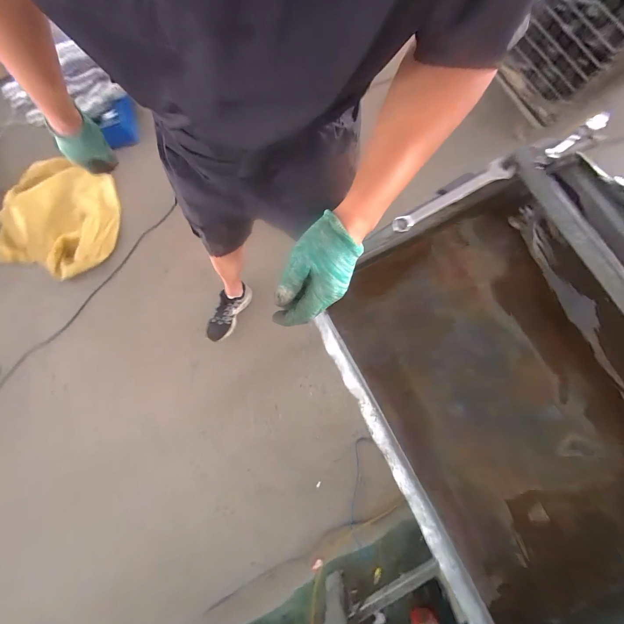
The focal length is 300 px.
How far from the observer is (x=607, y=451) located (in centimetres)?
61.6

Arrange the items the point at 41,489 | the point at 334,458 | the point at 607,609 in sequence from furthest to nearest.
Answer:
the point at 41,489 → the point at 334,458 → the point at 607,609

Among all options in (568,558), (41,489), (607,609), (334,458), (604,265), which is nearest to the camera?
(604,265)

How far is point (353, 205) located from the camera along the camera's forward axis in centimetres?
34.0

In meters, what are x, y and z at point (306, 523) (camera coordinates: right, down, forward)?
(-0.020, 0.840, 1.181)

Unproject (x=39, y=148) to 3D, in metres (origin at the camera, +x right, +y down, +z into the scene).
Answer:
(-1.574, -0.945, 1.721)

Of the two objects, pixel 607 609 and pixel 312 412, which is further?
pixel 312 412

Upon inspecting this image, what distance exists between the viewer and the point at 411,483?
0.474 metres

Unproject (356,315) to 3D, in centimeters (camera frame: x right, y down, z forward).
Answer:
(11.9, 1.0, 78.6)

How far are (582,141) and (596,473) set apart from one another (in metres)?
0.661

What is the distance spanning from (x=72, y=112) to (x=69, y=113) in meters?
0.012

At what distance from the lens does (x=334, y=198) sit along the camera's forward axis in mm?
495

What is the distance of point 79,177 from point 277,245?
1.044 m

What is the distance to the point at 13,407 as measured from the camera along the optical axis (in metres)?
1.387

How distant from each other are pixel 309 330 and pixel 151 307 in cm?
80.8

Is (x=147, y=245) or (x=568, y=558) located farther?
(x=147, y=245)

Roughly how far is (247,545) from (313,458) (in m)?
0.421

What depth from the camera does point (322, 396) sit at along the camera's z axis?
1.292 meters

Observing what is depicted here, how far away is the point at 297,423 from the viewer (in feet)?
4.105

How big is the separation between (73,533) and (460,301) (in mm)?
1876

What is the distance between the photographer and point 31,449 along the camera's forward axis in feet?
4.431

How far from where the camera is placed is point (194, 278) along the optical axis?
1514 millimetres

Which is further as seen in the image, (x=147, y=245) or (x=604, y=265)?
(x=147, y=245)
